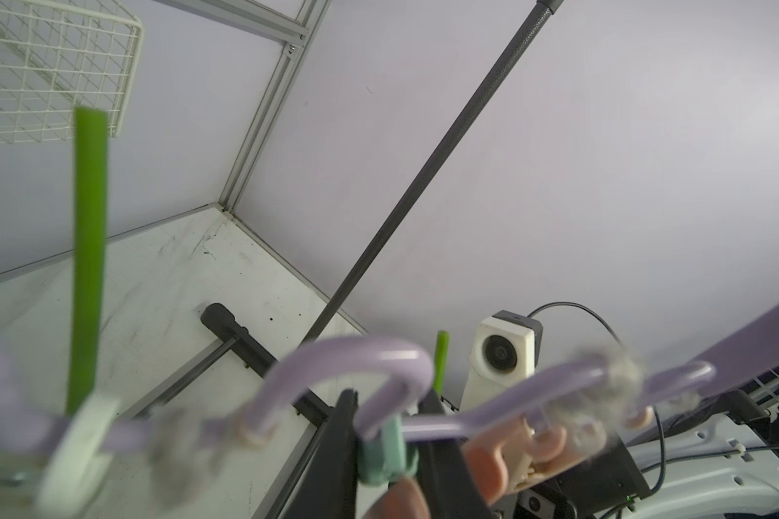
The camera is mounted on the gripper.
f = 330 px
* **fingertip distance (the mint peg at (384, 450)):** 19 millimeters
